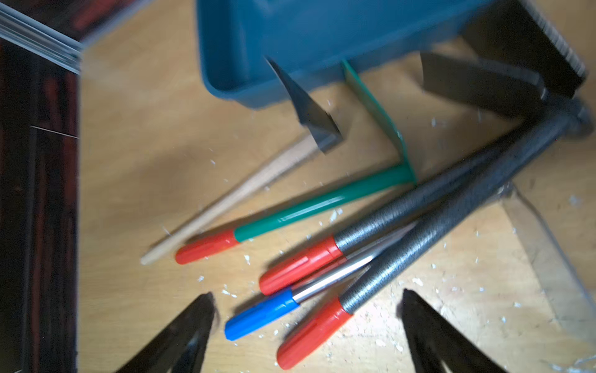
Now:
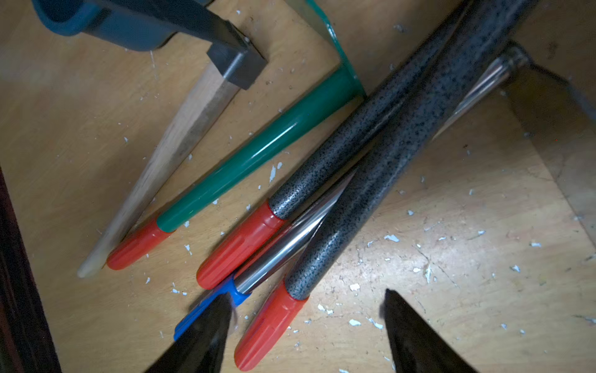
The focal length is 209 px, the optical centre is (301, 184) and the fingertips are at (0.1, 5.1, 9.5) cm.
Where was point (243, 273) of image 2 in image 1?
[300, 287]
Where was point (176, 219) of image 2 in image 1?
[250, 233]
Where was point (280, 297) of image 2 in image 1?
[334, 308]
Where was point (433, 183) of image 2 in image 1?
[452, 249]
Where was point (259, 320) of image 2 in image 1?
[311, 325]
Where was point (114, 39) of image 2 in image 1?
[239, 100]
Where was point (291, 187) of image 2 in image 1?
[354, 230]
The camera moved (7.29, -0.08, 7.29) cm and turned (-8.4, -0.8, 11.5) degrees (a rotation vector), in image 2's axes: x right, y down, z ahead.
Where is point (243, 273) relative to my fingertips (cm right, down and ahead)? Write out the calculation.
Match in image 1: (300, 287)
Lens distortion: small
With the camera's turn undone = (300, 287) rotated by (8.4, 0.8, -11.5) degrees = (319, 249)
Shift in x = 319 - 243 = 76 px
Pixels from centre = 319 - 301 = 18 px
Depth = (focal length * move right - pixels from centre * move ahead) / shift = (209 * 7.29 - 18 * 7.29) / 76 = (1523.61 - 131.22) / 76 = 1392.39 / 76 = 18.3 cm
Right of the camera ≈ -5.1 cm
Down from the camera ≈ 7.3 cm
Offset = (right, down, depth) - fingertips = (-5.1, 7.3, 18.3) - (0.1, 5.1, 9.5) = (-5.2, 2.2, 8.8) cm
Between the fingers? no
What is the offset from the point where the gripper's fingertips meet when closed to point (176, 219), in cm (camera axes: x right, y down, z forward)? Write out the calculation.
Match in image 1: (250, 233)
Lens distortion: small
With the camera's turn undone = (250, 233) rotated by (8.4, 0.8, -11.5) degrees = (262, 210)
Shift in x = 262 - 176 = 86 px
Pixels from centre = 262 - 301 = -39 px
Depth = (focal length * move right - pixels from centre * move ahead) / shift = (209 * 7.29 - (-39) * 7.29) / 86 = (1523.61 - (-284.31)) / 86 = 1807.92 / 86 = 21.0 cm
Right of the camera ≈ -12.7 cm
Down from the camera ≈ 3.3 cm
Offset = (right, down, depth) - fingertips = (-12.7, 3.3, 21.0) - (0.1, 5.1, 9.5) = (-12.8, -1.8, 11.5) cm
Between the fingers? no
